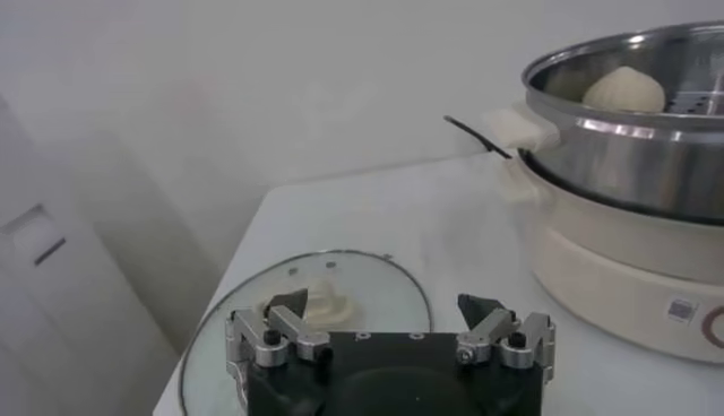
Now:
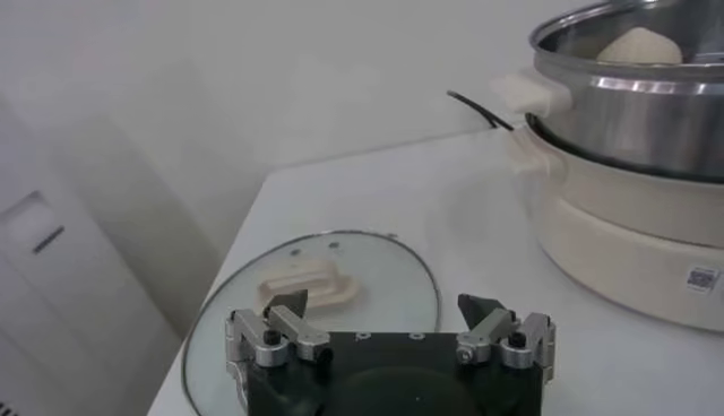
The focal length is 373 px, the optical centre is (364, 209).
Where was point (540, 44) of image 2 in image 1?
[531, 81]
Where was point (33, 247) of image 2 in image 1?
[34, 258]
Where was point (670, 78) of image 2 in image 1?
[649, 125]
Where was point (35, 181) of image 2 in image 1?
[39, 194]
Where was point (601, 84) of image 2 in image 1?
[586, 125]
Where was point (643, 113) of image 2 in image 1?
[625, 154]
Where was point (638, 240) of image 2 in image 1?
[623, 271]
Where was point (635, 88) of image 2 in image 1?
[618, 131]
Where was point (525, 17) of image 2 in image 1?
[520, 47]
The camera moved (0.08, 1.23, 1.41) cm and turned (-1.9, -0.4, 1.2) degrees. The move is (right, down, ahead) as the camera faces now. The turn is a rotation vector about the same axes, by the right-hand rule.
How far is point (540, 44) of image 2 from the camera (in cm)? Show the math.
Same point in image 1: (531, 81)
Lens distortion: small
Corrected for the turn = (531, 81) rotated by (1.9, 0.4, -1.2) degrees = (533, 63)
Parallax in y = 63 − 44 = 19 px
Pixels from centre = 63 − 209 = -146 px
Depth = (focal length × move down − pixels from centre × move ahead) ÷ parallax = (373 × 1.23 − (-146) × 1.41) ÷ 19 = (458.79 − (-205.86)) ÷ 19 = 664.65 ÷ 19 = 35.0 cm
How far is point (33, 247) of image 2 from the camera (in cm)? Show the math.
Same point in image 1: (34, 258)
Lens distortion: small
Corrected for the turn = (34, 258) rotated by (1.9, 0.4, -1.2) degrees = (41, 252)
Parallax in x = 41 − 33 = 8 px, too small to triangulate
Depth ≈ 59.5 cm
